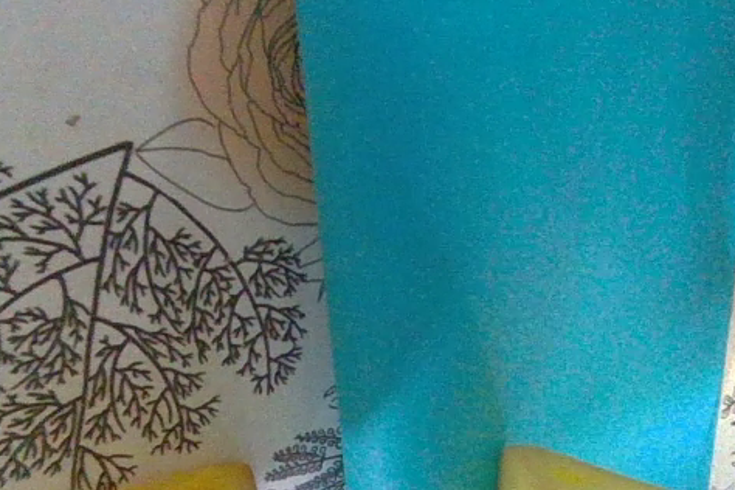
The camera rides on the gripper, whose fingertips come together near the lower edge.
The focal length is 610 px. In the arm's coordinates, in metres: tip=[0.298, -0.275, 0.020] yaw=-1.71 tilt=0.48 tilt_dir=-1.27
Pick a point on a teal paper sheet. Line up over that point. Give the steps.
Teal paper sheet: pixel (532, 56)
Going straight down, the gripper lands at: (368, 475)
Gap right in the picture ≈ 0.027 m
Gap up in the picture ≈ 0.063 m
Picture right, in the arm's axes = (cos(yaw), sin(yaw)) = (cos(-1.71), sin(-1.71)) = (-0.139, -0.990)
Picture up, in the arm's axes = (-sin(yaw), cos(yaw)) = (0.990, -0.139)
Move = gap right · picture right + gap up · picture up = 0.027 · (-0.139, -0.990) + 0.063 · (0.990, -0.139) = (0.059, -0.035) m
New position = tip + move = (0.298, -0.275) + (0.059, -0.035) = (0.357, -0.310) m
Length of the move = √(0.059² + (-0.035)²) = 0.069 m
Already lined up (within 0.02 m)? 0.069 ≥ 0.02, so no
